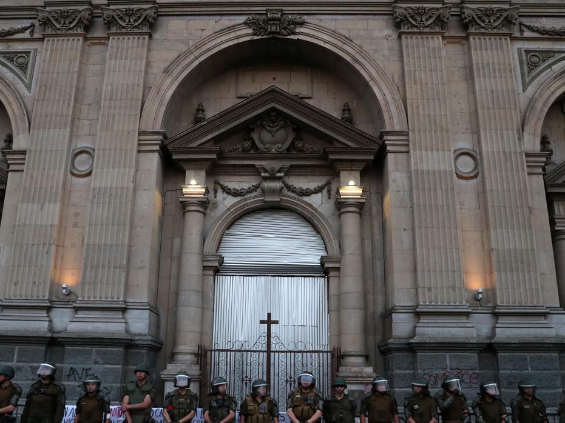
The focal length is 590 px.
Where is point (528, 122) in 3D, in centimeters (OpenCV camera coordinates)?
(755, -274, 1826)

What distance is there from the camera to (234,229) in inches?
746

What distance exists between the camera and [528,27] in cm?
1917

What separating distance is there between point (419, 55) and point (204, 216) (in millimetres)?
8362

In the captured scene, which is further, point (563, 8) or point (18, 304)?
point (563, 8)

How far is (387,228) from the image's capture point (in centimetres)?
1759

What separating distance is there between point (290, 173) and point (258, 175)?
1026 mm

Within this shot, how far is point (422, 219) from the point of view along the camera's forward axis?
1679 centimetres

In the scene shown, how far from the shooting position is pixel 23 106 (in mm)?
18428

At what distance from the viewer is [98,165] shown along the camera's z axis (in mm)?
17293

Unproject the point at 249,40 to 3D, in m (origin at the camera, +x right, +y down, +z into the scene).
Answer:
(-1.06, -5.52, 18.98)

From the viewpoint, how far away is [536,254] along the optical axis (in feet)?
54.5

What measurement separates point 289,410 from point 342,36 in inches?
472

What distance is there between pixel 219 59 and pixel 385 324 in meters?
9.97

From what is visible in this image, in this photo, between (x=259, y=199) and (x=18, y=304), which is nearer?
(x=18, y=304)

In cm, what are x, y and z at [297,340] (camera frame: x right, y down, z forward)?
(46, 391, 1785)

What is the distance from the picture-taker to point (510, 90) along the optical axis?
1808 cm

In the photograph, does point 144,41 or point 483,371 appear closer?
point 483,371

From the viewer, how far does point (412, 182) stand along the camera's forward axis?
17.2 meters

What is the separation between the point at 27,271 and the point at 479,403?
1217cm

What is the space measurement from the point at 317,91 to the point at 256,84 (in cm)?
211
